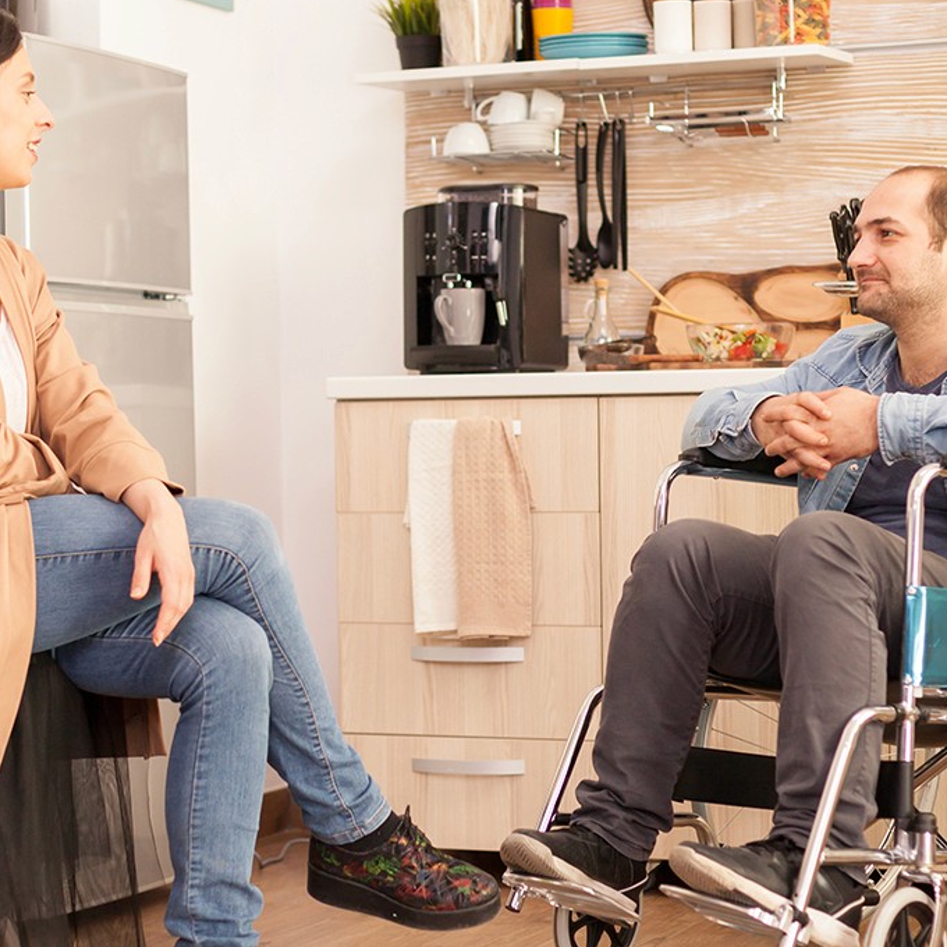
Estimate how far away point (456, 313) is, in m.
3.68
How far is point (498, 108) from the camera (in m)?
4.00
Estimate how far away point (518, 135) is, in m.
4.01
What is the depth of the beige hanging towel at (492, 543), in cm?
348.0
